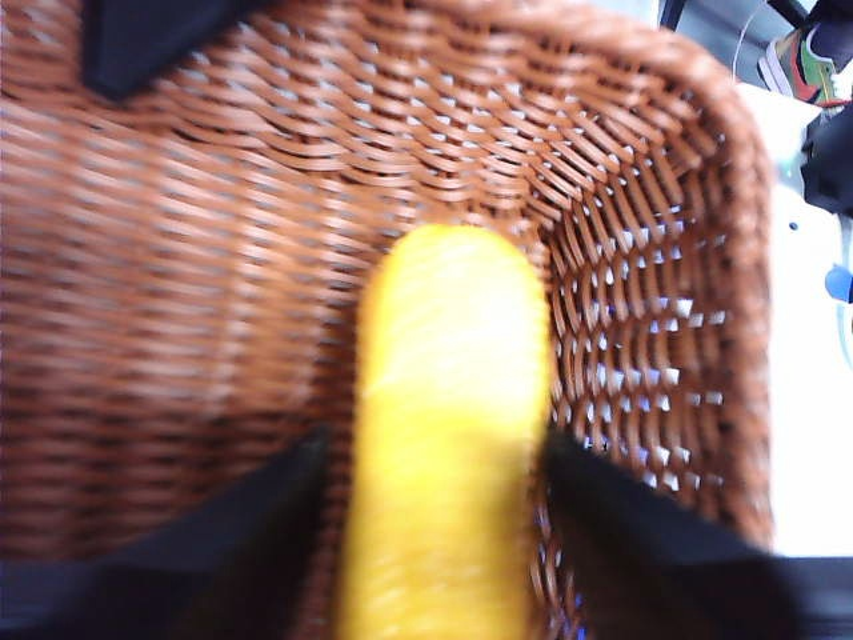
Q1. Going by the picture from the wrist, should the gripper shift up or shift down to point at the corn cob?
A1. up

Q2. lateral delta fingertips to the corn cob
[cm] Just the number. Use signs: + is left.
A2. -0.2

